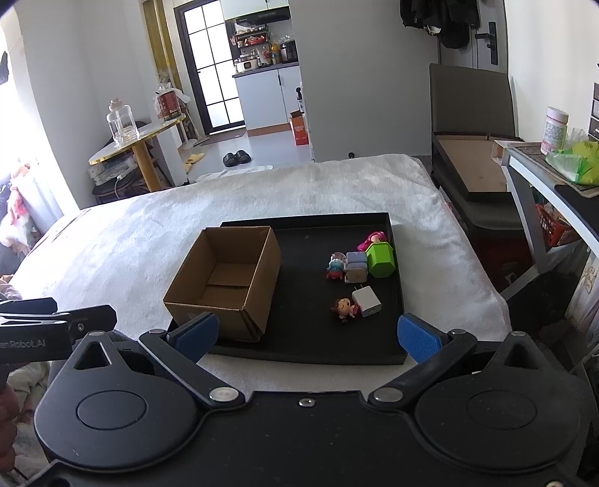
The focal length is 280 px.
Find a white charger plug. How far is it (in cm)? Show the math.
Location: (368, 302)
Endpoints: (359, 288), (374, 314)
Size in the image = sqrt((374 - 359)^2 + (314 - 288)^2) = 30 px
True size: about 4.9 cm
Distance from the camera = focal length * true size / size in the image = 280 * 4.9 / 30 = 45.7 cm
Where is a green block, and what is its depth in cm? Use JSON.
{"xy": [380, 259], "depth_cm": 46.1}
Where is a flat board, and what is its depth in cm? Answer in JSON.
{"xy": [472, 176], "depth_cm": 68.0}
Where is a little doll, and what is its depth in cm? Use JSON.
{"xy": [343, 309], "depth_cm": 41.9}
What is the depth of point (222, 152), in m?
2.548
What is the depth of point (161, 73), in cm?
248.9
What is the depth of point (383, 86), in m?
1.443
